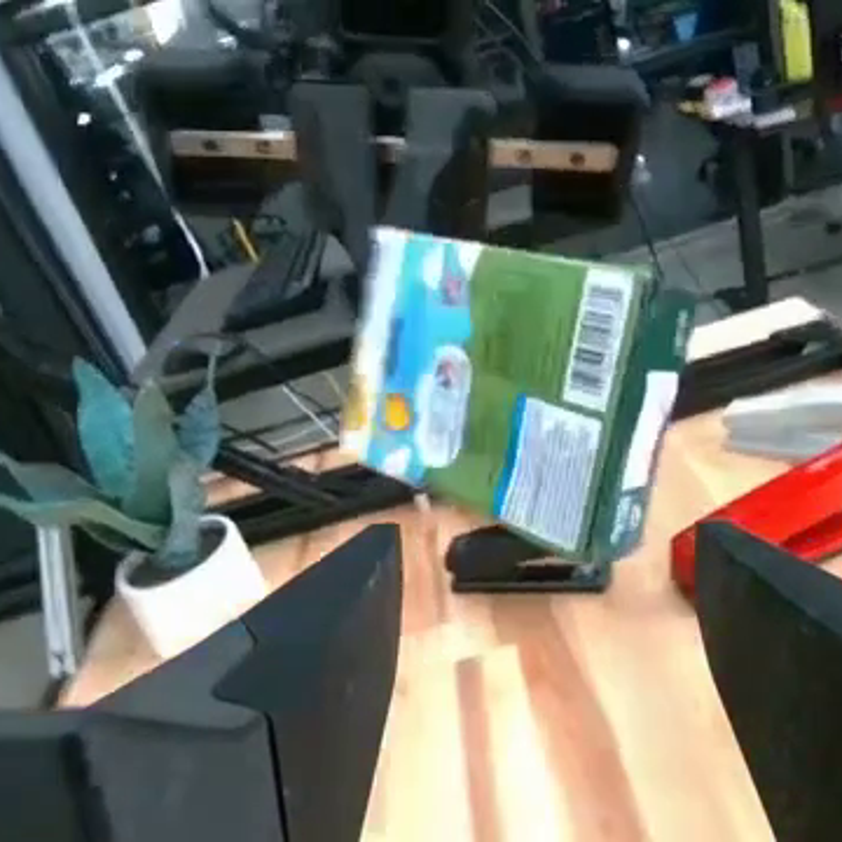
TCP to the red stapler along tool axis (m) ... 0.34
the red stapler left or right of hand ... right
